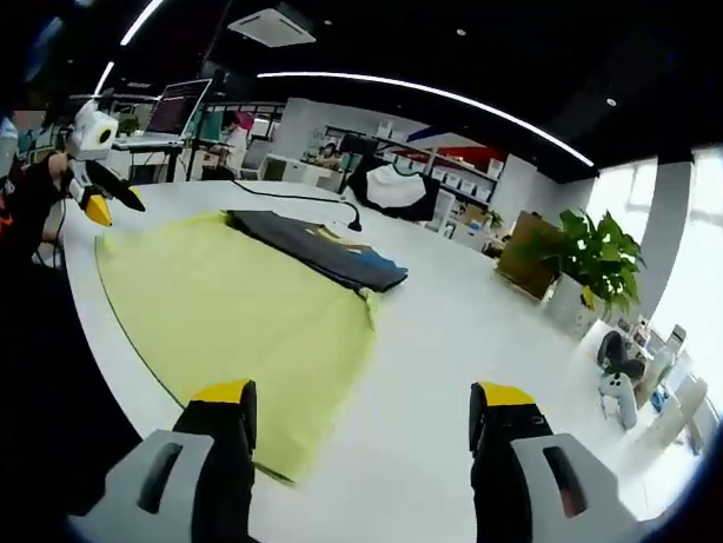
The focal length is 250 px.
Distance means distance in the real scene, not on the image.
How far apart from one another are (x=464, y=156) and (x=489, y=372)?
542.0 cm

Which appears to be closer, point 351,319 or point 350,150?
point 351,319

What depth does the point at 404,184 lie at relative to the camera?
1.203 metres

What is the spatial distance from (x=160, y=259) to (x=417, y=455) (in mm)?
329

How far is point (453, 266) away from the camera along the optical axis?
0.640 m

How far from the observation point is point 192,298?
0.199m

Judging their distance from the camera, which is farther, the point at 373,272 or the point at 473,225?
the point at 473,225

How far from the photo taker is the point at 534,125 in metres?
2.540

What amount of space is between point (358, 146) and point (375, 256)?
12.548 ft

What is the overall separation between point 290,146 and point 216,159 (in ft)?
14.208

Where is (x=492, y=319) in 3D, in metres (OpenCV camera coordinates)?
(0.234, 0.086, 0.394)

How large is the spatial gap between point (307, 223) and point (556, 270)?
2.416 ft

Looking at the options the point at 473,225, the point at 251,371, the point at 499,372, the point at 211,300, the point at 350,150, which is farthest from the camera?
the point at 350,150

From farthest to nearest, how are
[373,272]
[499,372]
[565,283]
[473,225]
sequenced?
[473,225] → [565,283] → [373,272] → [499,372]

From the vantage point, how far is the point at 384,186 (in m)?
1.205

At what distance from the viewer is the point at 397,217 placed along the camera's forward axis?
3.650ft

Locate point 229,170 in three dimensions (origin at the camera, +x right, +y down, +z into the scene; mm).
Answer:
(-1311, -1003, 2058)

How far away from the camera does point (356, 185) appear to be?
121.7 cm

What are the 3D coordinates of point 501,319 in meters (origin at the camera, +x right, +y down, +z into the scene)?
(0.263, 0.091, 0.410)

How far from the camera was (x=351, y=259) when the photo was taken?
0.407 meters

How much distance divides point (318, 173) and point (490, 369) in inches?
153.83

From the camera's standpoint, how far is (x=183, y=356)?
0.460ft

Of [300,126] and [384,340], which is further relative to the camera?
[300,126]
